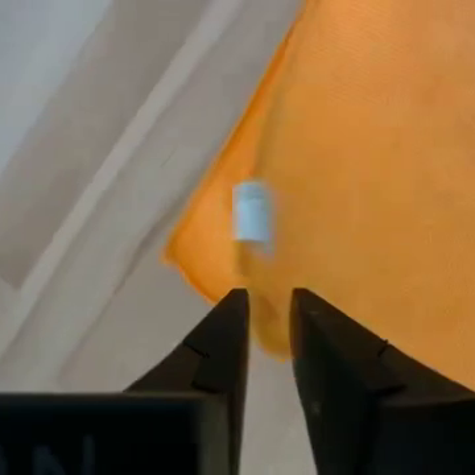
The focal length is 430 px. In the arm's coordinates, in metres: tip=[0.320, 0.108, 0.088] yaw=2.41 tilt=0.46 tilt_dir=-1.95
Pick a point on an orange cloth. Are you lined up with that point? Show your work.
Orange cloth: at (437, 136)
Where the gripper would land: (281, 298)
Offset right in the image ≈ 0.072 m
Offset up in the image ≈ 0.074 m
Image right, in the arm's axes = (cos(yaw), sin(yaw)) = (cos(2.41), sin(2.41)) = (-0.744, 0.668)
Image up, in the arm's axes = (-sin(yaw), cos(yaw)) = (-0.668, -0.744)
Move = offset right · image right + offset up · image up = 0.072 · (-0.744, 0.668) + 0.074 · (-0.668, -0.744) = (-0.103, -0.007) m
Goal = tip + move = (0.320, 0.108) + (-0.103, -0.007) = (0.217, 0.101) m
Length of the move = √((-0.103)² + (-0.007)²) = 0.103 m
Lined up (within 0.02 m)? 0.103 ≥ 0.02, so no
